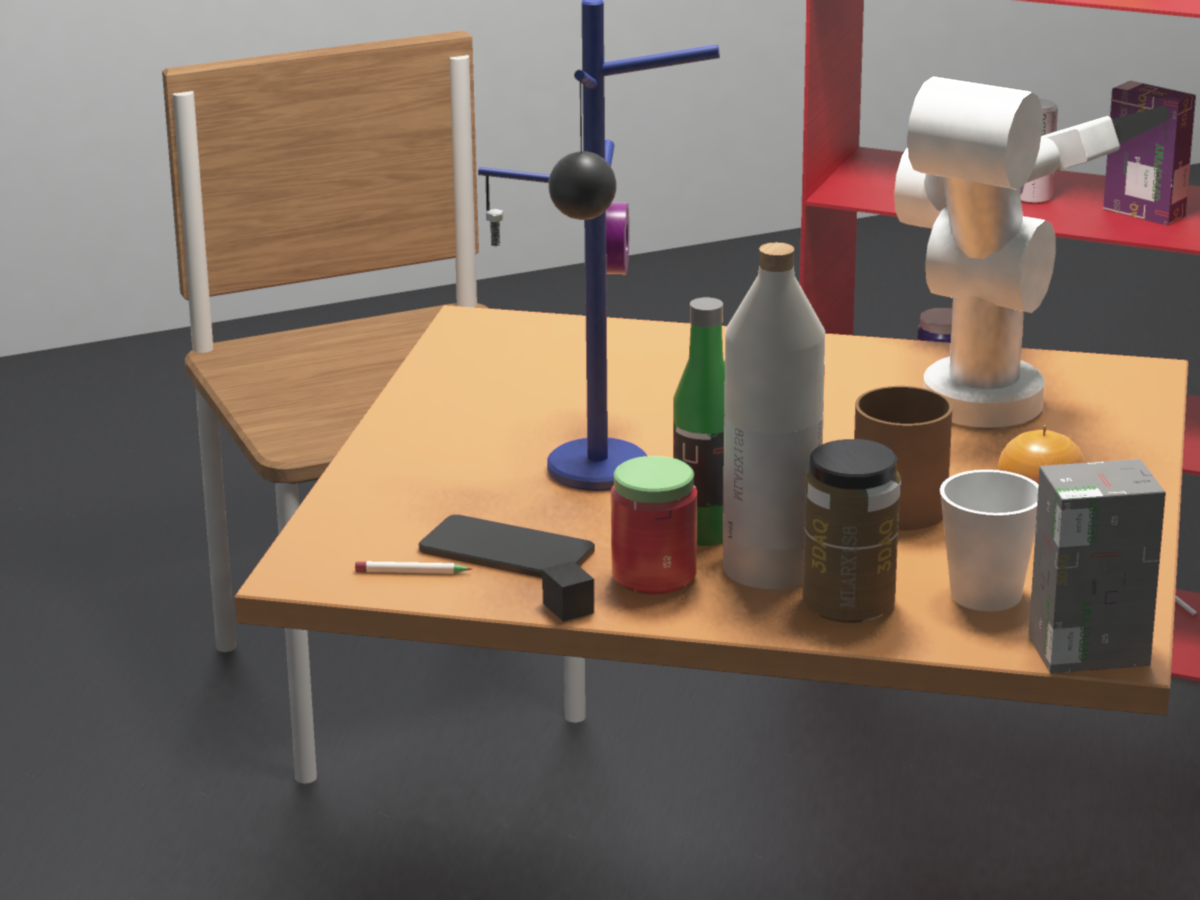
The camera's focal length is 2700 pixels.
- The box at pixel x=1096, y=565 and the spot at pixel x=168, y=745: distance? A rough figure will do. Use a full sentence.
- Taking depth into account, the box at pixel x=1096, y=565 and the spot at pixel x=168, y=745 are 6 ft apart.
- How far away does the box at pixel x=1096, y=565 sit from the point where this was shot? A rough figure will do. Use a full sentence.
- The box at pixel x=1096, y=565 appears at a camera distance of 7 ft.
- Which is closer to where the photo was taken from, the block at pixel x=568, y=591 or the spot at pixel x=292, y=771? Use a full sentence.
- Comparing how far the block at pixel x=568, y=591 and the spot at pixel x=292, y=771 are from the camera, the nearer is the block at pixel x=568, y=591.
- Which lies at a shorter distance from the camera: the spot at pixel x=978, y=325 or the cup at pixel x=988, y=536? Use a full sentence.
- Of the two, the spot at pixel x=978, y=325 and the cup at pixel x=988, y=536, the one nearest the camera is the cup at pixel x=988, y=536.
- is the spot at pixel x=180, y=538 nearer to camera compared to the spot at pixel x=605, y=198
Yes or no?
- no
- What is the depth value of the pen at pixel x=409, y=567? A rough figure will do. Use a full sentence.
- The distance from the camera to the pen at pixel x=409, y=567 is 8 ft.
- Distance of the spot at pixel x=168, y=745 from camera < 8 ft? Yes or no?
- no
